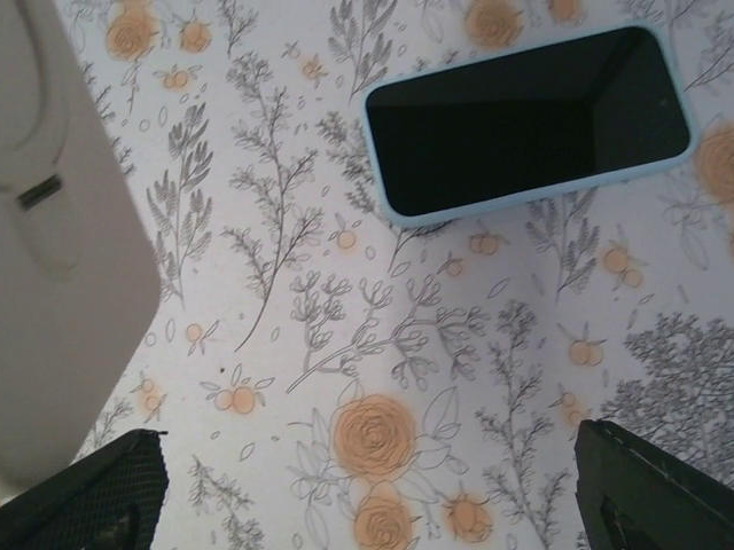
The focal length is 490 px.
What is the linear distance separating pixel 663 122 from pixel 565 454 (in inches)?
6.37

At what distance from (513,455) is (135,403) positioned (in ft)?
0.604

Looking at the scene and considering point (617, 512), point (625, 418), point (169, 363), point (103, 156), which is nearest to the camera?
point (617, 512)

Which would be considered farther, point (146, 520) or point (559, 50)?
point (559, 50)

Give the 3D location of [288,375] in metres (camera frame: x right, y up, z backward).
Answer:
(-0.038, -0.049, -0.239)

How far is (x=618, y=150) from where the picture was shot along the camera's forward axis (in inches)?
9.11

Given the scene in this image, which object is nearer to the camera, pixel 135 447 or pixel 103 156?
pixel 135 447

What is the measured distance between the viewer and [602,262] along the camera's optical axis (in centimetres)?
23.5

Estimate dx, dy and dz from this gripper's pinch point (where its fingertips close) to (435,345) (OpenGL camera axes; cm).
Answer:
(3.1, 0.1, -14.1)

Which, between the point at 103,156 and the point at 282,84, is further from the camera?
the point at 282,84

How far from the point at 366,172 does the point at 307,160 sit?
0.103ft

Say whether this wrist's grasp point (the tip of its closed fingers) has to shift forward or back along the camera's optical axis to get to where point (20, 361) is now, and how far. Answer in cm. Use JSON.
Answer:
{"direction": "back", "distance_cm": 1.7}

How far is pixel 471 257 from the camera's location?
0.241 metres

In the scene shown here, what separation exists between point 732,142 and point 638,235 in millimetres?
66

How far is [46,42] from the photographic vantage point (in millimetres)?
96

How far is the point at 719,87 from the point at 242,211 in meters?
0.247

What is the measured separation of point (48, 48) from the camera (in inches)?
3.81

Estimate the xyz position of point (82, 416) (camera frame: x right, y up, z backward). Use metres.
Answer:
(-0.053, -0.027, -0.091)

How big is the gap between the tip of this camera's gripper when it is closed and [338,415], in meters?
0.143

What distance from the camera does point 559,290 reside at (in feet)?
0.771

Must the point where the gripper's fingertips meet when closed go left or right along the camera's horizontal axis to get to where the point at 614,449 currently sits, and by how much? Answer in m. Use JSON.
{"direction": "right", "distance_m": 0.040}

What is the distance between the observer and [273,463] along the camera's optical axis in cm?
23.3

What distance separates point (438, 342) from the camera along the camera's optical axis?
0.236 m

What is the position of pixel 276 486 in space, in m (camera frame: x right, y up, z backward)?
(-0.043, -0.100, -0.231)

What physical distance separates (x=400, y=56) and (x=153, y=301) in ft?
0.646

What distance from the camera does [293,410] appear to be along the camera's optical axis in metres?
0.236

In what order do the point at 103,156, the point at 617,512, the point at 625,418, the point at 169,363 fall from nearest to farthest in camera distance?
the point at 617,512, the point at 103,156, the point at 625,418, the point at 169,363
